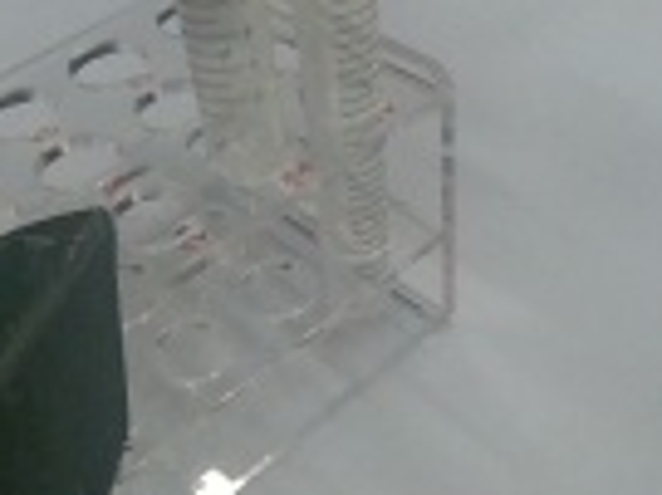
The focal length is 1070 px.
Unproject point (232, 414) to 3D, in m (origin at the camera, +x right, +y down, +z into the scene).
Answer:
(-0.021, 0.037, 0.234)

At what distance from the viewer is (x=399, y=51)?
0.22m

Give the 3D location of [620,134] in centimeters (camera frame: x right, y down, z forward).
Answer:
(8.4, -3.2, 30.9)

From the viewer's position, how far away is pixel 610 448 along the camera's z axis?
0.23 metres

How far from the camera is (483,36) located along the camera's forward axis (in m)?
0.35

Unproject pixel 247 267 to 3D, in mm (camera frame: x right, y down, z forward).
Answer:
(-16, 4, 207)

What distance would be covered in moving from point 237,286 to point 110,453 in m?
0.11

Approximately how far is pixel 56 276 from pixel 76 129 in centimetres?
13.7

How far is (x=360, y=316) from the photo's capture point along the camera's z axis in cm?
25.7

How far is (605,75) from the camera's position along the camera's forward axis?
13.03 inches

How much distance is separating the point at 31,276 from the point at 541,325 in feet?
0.61

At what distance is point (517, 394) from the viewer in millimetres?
244

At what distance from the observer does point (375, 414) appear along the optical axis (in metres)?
0.24

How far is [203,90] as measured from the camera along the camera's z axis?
19.6 centimetres

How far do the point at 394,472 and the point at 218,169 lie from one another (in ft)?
0.26

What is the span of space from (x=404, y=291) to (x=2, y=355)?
0.618 feet

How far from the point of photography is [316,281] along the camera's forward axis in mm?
225
